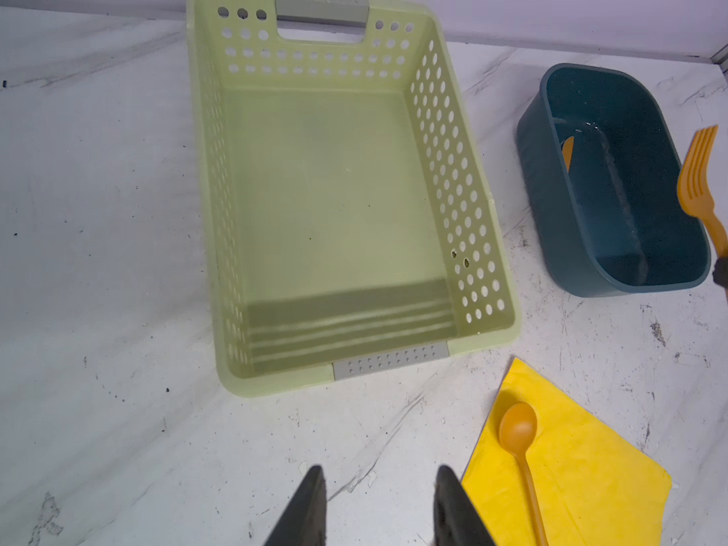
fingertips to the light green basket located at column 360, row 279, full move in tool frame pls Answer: 0.018 m left, 0.040 m down, 0.223 m forward.
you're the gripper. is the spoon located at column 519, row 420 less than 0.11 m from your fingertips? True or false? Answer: False.
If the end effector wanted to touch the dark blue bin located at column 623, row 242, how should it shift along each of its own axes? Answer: 0.293 m right, 0.040 m down, 0.322 m forward.
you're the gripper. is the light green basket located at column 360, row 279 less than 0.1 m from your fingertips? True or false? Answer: False.
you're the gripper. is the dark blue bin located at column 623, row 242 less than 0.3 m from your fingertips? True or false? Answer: False.
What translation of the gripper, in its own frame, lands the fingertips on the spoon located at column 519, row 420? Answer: 0.125 m right, 0.142 m down, 0.159 m forward.
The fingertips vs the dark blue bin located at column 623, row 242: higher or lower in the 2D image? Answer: Lower.
